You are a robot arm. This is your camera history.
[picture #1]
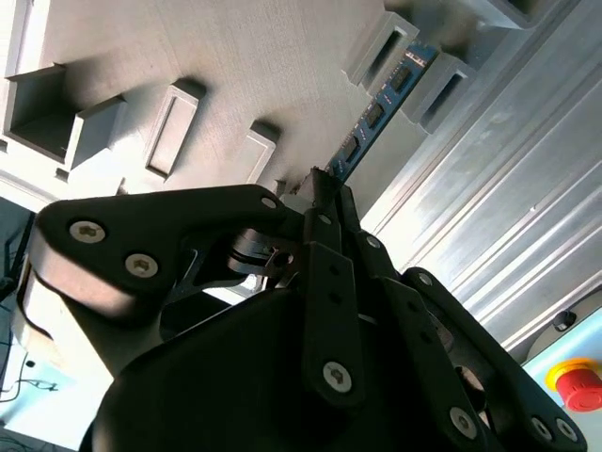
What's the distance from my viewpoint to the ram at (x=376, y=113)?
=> Estimated at 5.9 in.
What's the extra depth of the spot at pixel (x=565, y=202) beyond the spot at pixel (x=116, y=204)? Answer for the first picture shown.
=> About 5.9 in further away.
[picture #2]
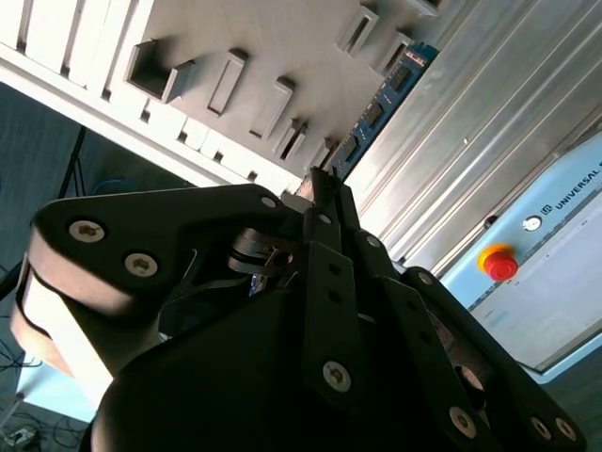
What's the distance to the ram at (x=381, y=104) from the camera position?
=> It's roughly 6.0 in from the lens.
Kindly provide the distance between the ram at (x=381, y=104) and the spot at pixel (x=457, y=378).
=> Estimated: 4.3 in.
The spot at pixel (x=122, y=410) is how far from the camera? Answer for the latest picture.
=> Roughly 2.1 in from the viewpoint.
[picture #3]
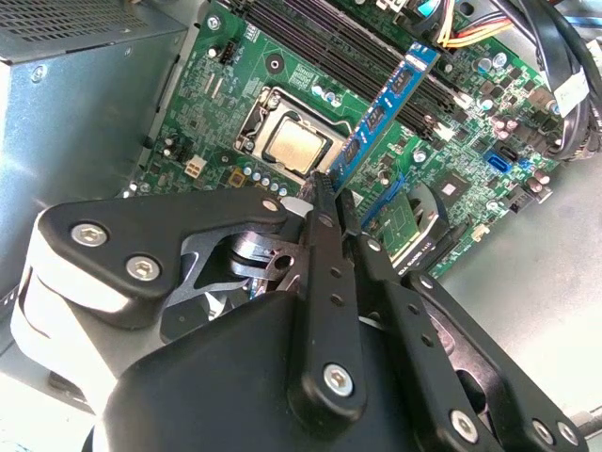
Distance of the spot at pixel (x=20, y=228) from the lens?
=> Close to 6.5 in.
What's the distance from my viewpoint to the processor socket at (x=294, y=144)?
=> I'd estimate 10.0 in.
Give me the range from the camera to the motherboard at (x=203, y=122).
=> Estimated at 10.2 in.
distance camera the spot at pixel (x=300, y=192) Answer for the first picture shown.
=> It's 6.5 in away.
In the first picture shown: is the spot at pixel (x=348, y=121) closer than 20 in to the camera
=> Yes
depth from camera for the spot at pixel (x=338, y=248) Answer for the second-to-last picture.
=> Looks like 4.5 in.
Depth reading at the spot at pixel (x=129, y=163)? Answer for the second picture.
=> Its depth is about 48.5 in.
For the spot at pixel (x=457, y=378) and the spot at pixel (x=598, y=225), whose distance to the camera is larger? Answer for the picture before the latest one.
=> It's the spot at pixel (x=598, y=225).
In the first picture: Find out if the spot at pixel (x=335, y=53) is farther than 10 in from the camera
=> No
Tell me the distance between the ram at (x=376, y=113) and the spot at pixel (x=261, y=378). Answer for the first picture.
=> Around 4.6 in, point to point.
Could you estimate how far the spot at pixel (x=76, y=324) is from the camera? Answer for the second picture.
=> It's roughly 2.8 in from the lens.
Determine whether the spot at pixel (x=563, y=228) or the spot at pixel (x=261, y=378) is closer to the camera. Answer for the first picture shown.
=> It looks like the spot at pixel (x=261, y=378) is nearer.
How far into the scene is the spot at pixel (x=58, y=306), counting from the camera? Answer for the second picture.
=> It's 2.9 in away.
